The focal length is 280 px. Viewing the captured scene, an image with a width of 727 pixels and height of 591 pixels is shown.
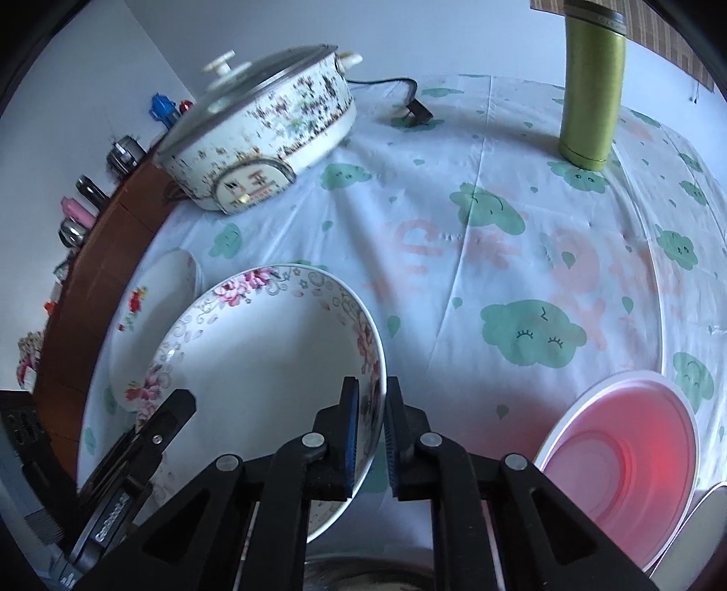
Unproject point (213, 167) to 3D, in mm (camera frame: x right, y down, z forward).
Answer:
(-162, -154, 234)

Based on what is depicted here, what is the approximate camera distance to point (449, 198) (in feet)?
0.706

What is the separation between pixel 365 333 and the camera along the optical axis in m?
0.139

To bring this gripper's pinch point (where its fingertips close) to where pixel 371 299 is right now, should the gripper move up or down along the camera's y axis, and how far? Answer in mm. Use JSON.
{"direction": "up", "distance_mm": 46}

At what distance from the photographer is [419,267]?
0.195m

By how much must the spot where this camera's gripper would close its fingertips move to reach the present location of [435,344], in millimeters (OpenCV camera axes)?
(42, -17, 39)

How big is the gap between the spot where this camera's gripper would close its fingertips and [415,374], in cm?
4.5

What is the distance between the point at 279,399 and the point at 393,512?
0.329 ft

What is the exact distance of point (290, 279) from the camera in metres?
0.175

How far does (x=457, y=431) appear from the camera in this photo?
0.469 feet

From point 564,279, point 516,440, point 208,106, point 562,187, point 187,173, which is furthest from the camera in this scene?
point 208,106

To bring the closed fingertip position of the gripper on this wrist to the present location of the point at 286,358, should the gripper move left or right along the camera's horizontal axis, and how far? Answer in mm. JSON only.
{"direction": "left", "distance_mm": 53}

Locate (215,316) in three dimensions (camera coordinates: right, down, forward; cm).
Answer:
(-10.8, 0.2, 18.1)

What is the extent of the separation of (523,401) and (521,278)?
0.268 ft

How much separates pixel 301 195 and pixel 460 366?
0.233m

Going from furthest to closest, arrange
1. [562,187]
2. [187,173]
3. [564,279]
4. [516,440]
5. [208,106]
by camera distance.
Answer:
[208,106], [187,173], [562,187], [564,279], [516,440]

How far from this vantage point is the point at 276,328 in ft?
0.593

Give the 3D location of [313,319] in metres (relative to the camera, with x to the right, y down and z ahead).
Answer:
(-0.033, 0.004, 0.172)

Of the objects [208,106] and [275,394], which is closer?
[275,394]

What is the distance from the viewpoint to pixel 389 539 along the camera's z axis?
12.4 centimetres

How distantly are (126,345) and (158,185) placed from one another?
1.802 m

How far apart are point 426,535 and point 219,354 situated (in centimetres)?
18.2

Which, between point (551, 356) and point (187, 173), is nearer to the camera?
point (551, 356)

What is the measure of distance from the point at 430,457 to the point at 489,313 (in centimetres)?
12.0

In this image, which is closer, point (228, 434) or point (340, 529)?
point (340, 529)

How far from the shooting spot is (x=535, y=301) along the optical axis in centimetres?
15.9

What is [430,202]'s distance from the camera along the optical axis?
0.717ft
